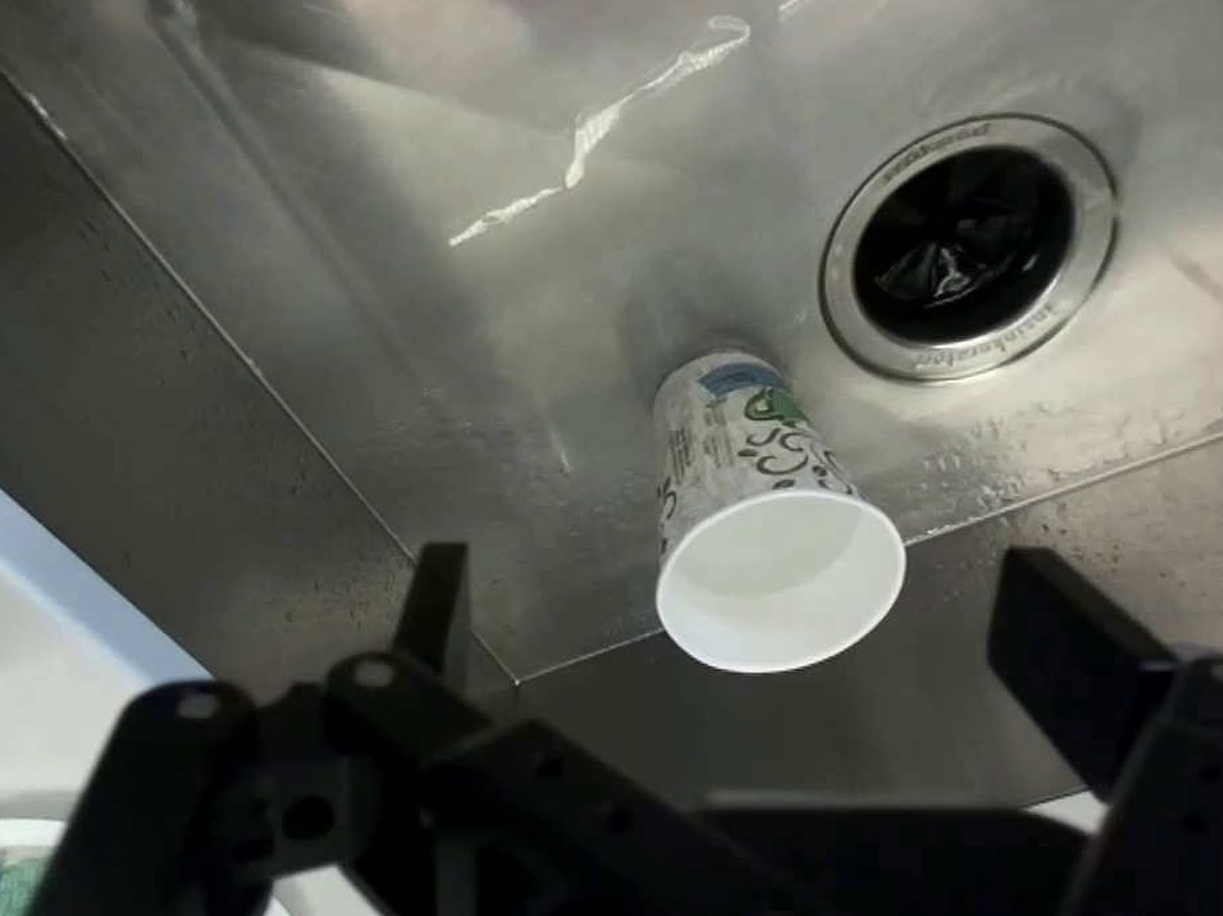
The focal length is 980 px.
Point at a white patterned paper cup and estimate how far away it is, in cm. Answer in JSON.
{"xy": [783, 548], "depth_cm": 35.4}
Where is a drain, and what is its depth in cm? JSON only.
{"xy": [972, 231], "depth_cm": 39.3}
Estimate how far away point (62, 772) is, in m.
0.30
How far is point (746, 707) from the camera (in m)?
0.47
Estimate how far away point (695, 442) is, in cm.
36.7
